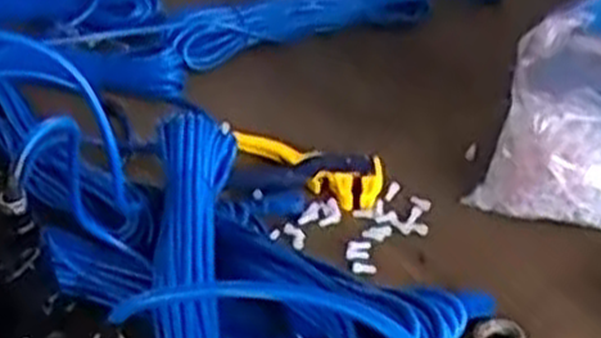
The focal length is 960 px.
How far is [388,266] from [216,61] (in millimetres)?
424

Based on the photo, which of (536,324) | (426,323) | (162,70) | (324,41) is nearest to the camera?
(426,323)

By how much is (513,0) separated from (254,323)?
29.84 inches

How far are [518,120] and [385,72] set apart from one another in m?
0.420

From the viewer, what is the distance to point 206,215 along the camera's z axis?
850 mm

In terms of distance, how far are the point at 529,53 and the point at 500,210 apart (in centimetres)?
15.7

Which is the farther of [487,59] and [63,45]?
[487,59]

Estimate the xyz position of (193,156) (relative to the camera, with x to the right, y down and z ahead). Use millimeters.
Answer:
(-97, -12, 864)

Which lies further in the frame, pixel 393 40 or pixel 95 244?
pixel 393 40

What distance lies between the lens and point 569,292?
2.877 feet

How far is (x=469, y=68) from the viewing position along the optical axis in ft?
4.480

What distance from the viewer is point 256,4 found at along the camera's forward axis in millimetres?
1276

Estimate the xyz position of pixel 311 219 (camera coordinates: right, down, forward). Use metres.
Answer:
(0.011, 0.050, 0.961)

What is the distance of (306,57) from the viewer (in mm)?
1265

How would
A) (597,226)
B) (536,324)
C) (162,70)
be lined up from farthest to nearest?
(162,70)
(597,226)
(536,324)

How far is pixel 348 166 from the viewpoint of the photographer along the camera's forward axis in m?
1.011

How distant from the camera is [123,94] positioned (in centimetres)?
113.0

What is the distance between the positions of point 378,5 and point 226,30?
0.692 feet

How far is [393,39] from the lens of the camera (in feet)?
4.421

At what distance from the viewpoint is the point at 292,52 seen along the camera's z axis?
125.8 cm

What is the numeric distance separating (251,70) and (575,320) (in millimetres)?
537

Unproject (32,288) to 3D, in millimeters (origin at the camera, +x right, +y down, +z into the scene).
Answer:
(-162, 72, 574)

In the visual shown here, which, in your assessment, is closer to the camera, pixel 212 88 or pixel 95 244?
pixel 95 244
